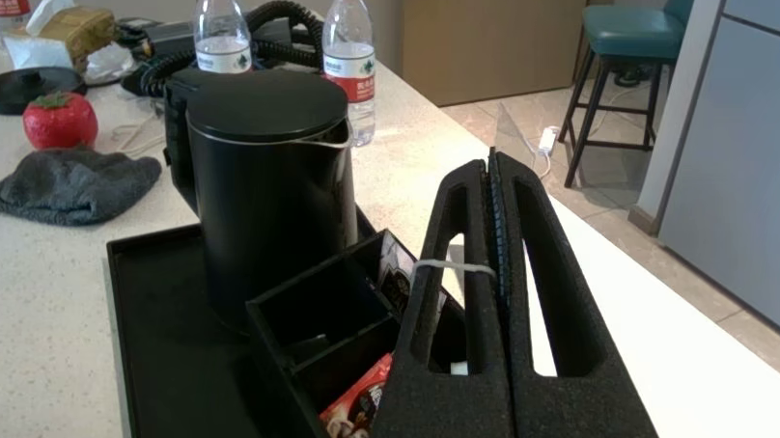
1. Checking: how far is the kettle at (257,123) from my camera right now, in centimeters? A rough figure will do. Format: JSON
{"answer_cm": 43}
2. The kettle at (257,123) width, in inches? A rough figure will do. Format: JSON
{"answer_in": 5}
